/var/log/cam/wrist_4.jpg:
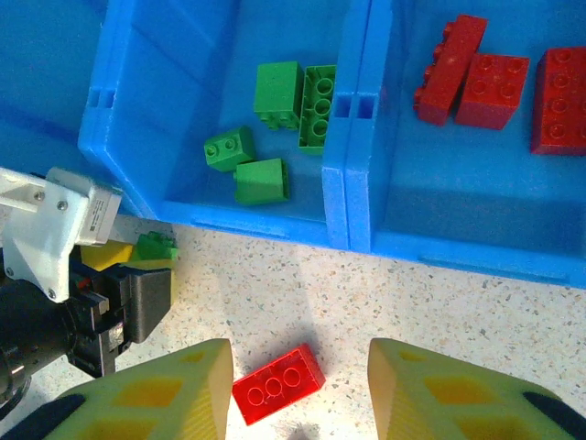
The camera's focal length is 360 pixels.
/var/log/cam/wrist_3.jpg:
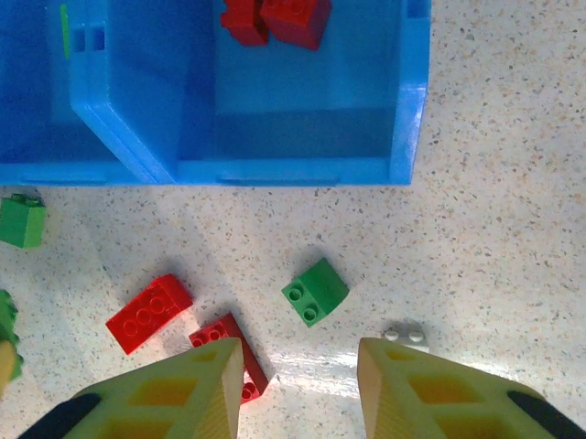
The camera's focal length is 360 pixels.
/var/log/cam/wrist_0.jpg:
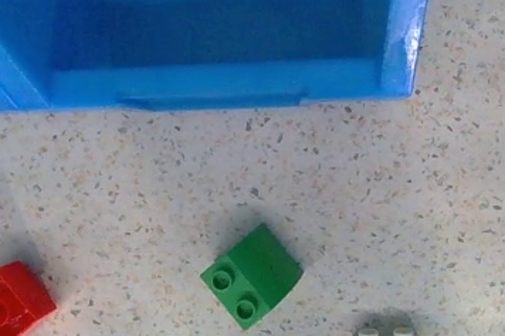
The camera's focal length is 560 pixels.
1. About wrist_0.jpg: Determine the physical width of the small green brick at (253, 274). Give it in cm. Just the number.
3.9
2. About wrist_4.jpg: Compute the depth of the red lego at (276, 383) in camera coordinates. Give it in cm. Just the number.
25.6
